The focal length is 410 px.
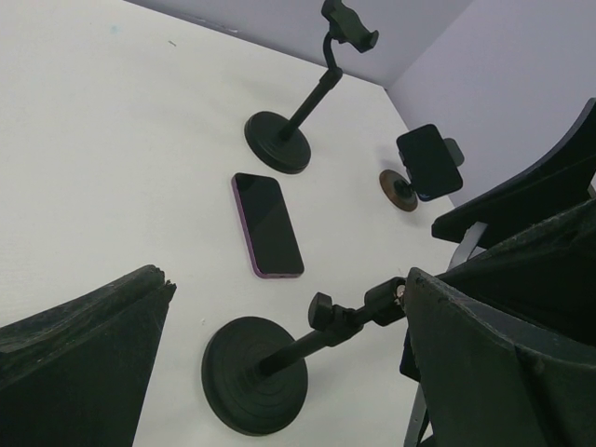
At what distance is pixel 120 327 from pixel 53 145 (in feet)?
1.217

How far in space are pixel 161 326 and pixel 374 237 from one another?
20.77 inches

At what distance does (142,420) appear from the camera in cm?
32.0

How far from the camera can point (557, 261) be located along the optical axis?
6.13 inches

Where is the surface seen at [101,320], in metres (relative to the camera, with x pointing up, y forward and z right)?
(-0.024, 0.099, -0.049)

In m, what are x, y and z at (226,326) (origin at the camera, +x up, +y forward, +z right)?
(-0.102, 0.397, -0.070)

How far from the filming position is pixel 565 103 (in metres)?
0.750

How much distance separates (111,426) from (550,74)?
91.6cm

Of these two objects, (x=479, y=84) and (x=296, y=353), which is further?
(x=479, y=84)

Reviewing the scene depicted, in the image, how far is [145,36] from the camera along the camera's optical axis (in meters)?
0.581

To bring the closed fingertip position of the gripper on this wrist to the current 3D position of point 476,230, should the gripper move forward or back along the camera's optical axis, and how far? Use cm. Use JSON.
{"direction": "forward", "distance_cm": 11.0}

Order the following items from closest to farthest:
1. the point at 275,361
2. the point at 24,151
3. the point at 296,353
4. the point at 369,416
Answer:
the point at 296,353, the point at 275,361, the point at 24,151, the point at 369,416

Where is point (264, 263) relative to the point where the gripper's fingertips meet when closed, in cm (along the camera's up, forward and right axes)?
(-2.8, 32.4, -3.4)

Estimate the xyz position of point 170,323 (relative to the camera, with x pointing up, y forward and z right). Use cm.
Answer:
(-9.4, 37.7, -11.9)

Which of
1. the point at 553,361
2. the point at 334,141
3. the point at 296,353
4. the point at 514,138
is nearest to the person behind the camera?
the point at 553,361

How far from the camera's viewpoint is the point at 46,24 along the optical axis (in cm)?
48.3

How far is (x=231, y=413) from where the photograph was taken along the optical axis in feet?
1.160

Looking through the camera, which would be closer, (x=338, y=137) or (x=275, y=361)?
(x=275, y=361)

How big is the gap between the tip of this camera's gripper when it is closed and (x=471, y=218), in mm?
164

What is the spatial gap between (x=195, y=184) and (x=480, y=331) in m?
0.436

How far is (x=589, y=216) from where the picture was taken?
0.476 ft

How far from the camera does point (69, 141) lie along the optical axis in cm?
41.7

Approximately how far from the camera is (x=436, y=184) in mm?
670

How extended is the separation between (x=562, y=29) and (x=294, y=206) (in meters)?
0.632

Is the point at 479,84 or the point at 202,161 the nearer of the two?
the point at 202,161

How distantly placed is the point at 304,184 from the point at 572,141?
40.9 cm

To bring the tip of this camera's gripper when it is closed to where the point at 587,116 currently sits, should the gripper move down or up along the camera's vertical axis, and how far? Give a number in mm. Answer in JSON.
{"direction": "up", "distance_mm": 76}
